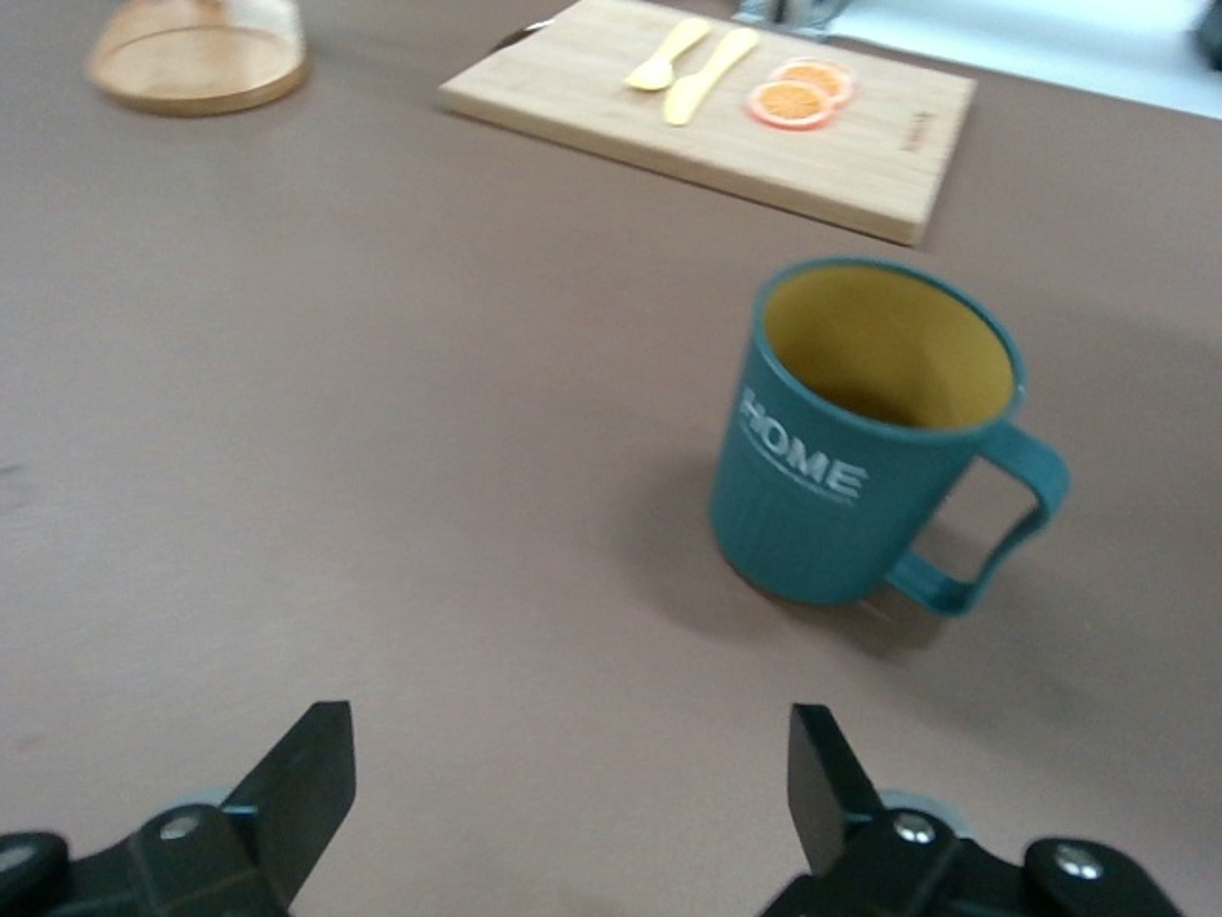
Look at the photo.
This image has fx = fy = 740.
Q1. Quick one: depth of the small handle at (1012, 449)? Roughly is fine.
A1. Its depth is about 21 cm.

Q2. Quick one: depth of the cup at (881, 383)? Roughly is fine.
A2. Its depth is about 27 cm.

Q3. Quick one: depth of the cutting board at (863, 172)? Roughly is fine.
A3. Its depth is about 46 cm.

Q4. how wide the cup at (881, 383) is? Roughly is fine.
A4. Probably around 10 cm.

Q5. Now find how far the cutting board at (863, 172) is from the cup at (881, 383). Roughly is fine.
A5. My estimate is 25 cm.

